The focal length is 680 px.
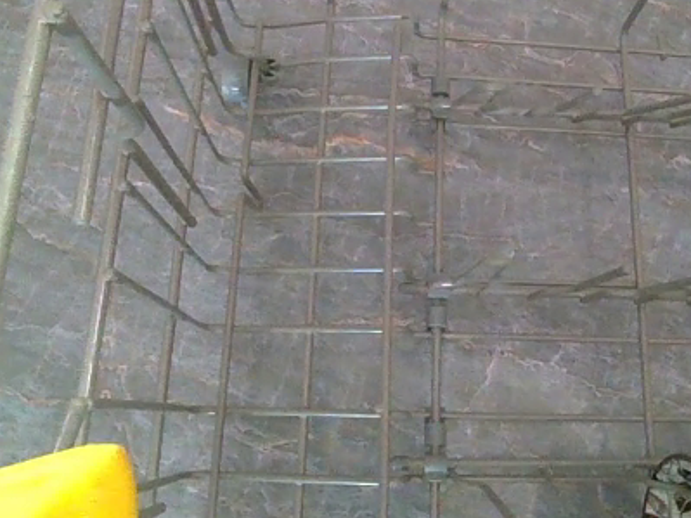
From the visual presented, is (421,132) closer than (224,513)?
No

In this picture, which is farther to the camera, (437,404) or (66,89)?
(66,89)

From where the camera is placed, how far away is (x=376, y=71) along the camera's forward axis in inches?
16.45

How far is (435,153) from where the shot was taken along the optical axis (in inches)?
15.68

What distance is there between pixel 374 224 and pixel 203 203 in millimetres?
98

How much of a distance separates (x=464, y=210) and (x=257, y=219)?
0.12 meters

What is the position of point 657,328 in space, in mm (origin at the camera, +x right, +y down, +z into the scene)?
(179, 40, 372)

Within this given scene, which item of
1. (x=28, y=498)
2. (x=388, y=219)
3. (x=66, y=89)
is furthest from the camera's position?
(x=66, y=89)

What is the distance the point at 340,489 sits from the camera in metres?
0.36

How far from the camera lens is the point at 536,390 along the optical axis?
366 mm

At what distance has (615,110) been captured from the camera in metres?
0.41

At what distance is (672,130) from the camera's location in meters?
0.40

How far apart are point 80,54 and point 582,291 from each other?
298 millimetres

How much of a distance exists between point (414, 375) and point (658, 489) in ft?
0.44

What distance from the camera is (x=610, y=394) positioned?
36.4cm

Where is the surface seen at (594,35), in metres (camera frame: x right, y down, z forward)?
(0.164, -0.147, 0.421)

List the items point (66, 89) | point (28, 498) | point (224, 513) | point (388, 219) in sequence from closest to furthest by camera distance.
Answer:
point (28, 498)
point (224, 513)
point (388, 219)
point (66, 89)

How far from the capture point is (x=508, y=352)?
1.218 ft

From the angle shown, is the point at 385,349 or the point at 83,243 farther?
the point at 83,243

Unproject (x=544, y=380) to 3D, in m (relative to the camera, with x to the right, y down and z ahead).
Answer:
(0.110, 0.067, 0.367)

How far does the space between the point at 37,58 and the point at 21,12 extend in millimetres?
330

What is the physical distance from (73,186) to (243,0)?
0.505ft

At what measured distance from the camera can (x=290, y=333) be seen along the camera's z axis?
1.241ft
